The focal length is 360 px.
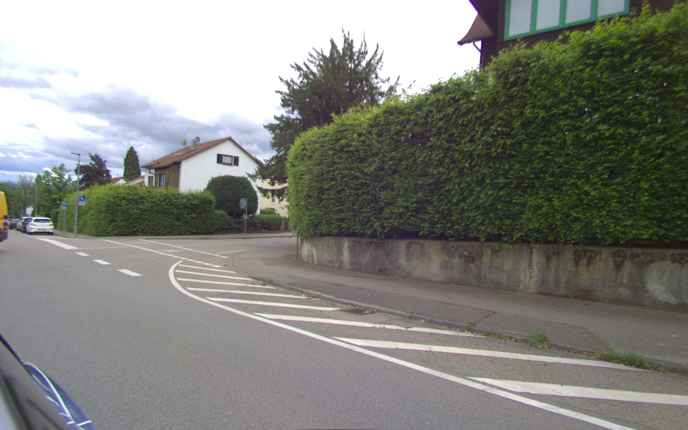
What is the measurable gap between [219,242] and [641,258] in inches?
986

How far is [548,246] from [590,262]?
0.74 m

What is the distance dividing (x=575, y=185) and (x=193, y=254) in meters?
16.3

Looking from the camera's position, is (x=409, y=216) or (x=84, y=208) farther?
(x=84, y=208)

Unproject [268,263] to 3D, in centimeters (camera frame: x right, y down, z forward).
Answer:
(-271, 188, 1384)

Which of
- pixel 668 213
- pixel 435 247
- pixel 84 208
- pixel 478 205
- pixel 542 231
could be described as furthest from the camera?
pixel 84 208

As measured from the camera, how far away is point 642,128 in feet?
19.4

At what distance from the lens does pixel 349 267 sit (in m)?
10.9

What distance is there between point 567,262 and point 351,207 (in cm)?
532

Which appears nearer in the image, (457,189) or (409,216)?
(457,189)

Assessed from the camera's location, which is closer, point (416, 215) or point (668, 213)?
point (668, 213)

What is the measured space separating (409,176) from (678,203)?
490cm

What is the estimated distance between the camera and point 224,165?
39.1m

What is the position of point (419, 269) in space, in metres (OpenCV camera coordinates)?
(2.06, 1.37, 9.12)

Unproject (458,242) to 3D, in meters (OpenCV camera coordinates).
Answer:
(2.81, 0.65, 8.40)

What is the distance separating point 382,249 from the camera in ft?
32.4

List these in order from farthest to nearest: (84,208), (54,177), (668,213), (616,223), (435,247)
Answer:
(54,177) → (84,208) → (435,247) → (616,223) → (668,213)

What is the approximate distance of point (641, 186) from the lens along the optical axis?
603 centimetres

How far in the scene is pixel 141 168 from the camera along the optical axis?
4342cm

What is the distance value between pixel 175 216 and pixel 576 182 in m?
26.5

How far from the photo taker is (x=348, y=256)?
35.6 feet

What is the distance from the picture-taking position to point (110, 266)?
11.9m

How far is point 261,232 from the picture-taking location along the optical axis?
35.5 m
